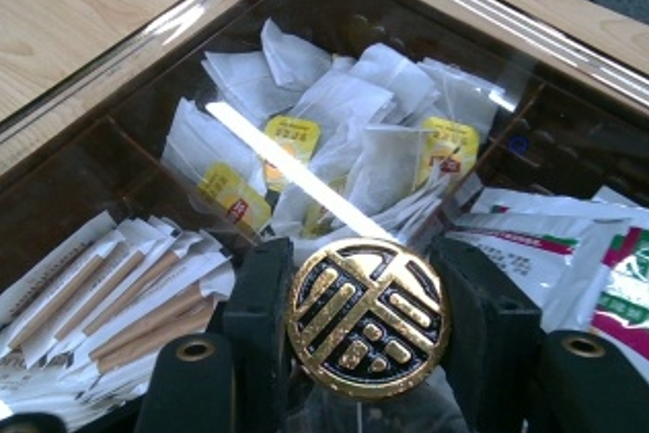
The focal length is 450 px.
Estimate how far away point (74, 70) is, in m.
0.269
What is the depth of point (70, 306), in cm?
16.7
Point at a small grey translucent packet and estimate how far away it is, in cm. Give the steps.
Position in the image: (298, 60)
Endpoints: (263, 46), (316, 77)
Size in the image = sqrt((316 - 263)**2 + (77 - 46)**2) = 61 px
Real size ~ 2.9 cm
Depth = focal length * real size / size in the image = 450 * 2.9 / 61 = 21.4 cm
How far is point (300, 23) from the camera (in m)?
0.218
